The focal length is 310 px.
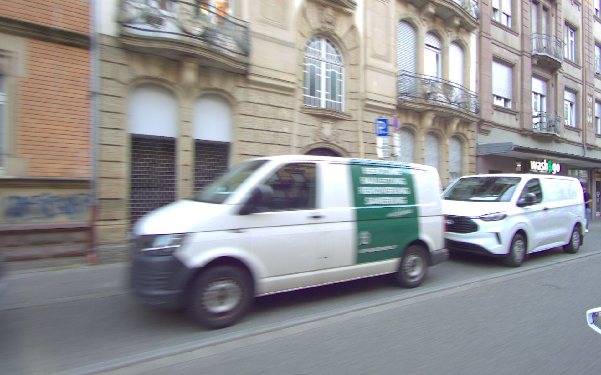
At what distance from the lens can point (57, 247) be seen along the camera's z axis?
18.5 ft

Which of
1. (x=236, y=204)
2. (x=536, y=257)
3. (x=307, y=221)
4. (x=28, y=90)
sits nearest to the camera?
(x=236, y=204)

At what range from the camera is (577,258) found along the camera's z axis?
6.87m

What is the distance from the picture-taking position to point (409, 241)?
4.81 metres

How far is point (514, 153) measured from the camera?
529 inches

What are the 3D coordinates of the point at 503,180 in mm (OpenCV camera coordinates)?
(4597, -205, 7049)

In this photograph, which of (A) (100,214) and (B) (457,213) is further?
(B) (457,213)

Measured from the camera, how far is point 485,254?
703cm

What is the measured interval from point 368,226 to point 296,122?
4.87 meters

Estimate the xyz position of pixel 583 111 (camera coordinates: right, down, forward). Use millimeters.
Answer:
(16426, -4434, 18038)

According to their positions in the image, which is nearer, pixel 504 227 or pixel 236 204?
pixel 236 204

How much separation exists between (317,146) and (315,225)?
544 centimetres

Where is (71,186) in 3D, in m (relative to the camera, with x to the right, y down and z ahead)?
(-4.31, -0.06, 5.75)

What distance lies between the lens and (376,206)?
4319 mm

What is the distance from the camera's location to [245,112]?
24.6ft

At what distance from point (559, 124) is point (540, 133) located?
256 cm

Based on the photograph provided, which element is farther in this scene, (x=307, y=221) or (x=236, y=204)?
(x=307, y=221)

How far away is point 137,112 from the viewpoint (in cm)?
651

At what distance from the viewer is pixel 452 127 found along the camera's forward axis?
37.4 feet

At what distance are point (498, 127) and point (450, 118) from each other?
3934mm

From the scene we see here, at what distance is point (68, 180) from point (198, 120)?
277 centimetres

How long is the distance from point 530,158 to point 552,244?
803 cm

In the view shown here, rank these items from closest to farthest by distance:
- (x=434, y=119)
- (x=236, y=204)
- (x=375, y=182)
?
1. (x=236, y=204)
2. (x=375, y=182)
3. (x=434, y=119)
